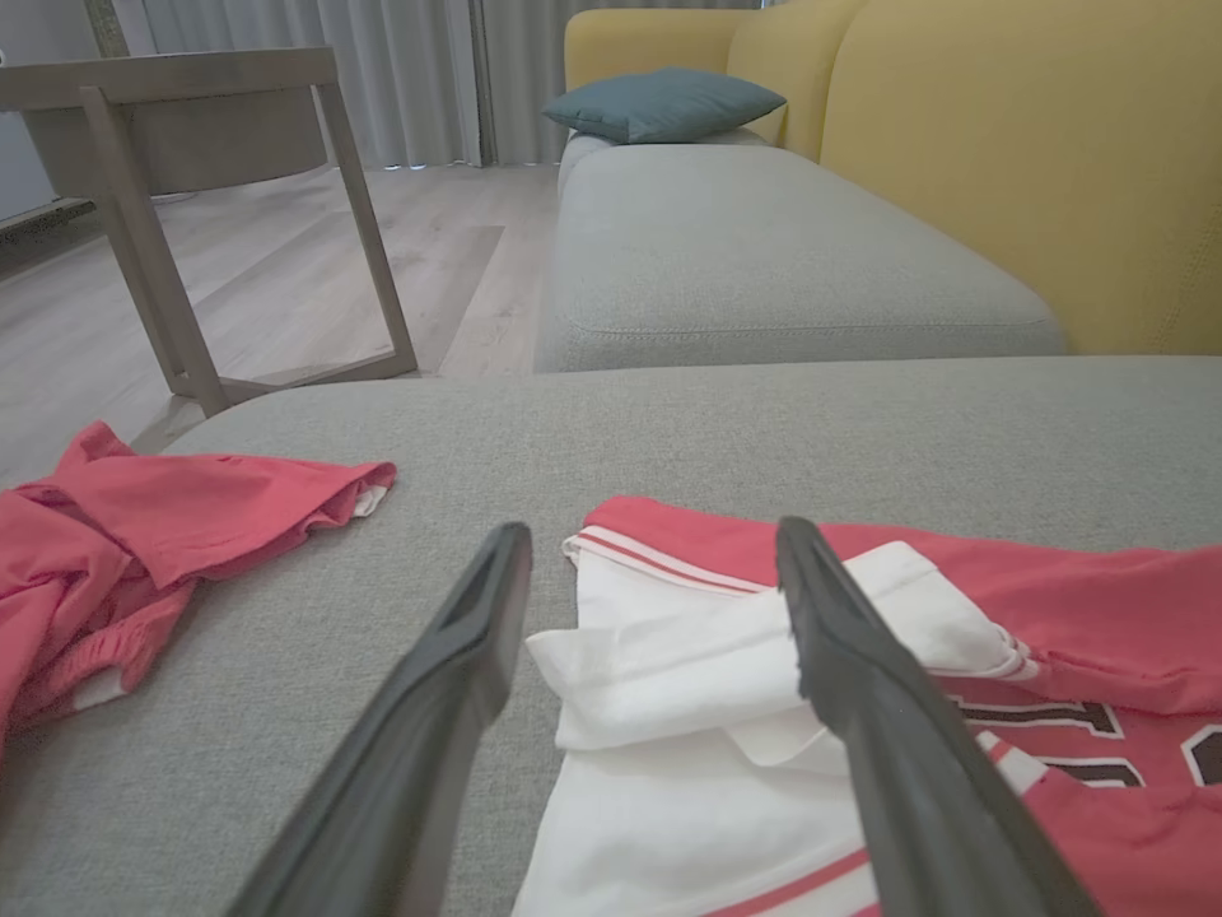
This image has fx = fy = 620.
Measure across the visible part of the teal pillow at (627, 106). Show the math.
Physical size ~ 66.5 cm
Endpoints: (542, 109), (784, 101)
Size in pixels = sqrt((784 - 542)**2 + (109 - 101)**2) = 242 px
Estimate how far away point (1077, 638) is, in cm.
21.4
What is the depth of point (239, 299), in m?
1.67
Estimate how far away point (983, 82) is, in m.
0.85
